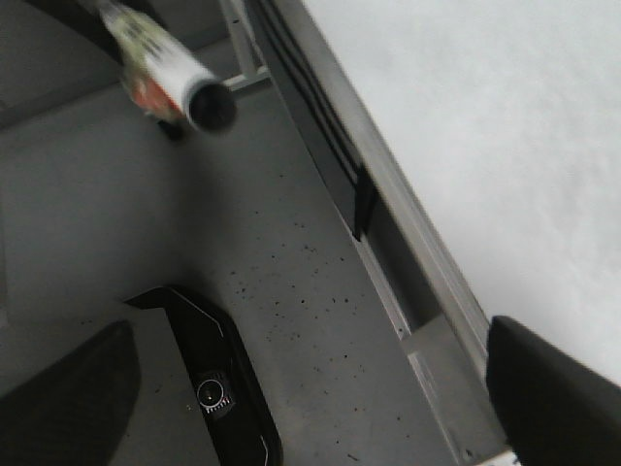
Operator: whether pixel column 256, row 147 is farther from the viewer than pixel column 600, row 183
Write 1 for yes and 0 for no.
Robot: 1
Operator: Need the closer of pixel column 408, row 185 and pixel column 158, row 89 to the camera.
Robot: Pixel column 158, row 89.
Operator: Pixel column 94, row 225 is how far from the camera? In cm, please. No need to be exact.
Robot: 115 cm.
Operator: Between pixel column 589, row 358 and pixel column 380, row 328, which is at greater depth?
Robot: Pixel column 380, row 328.
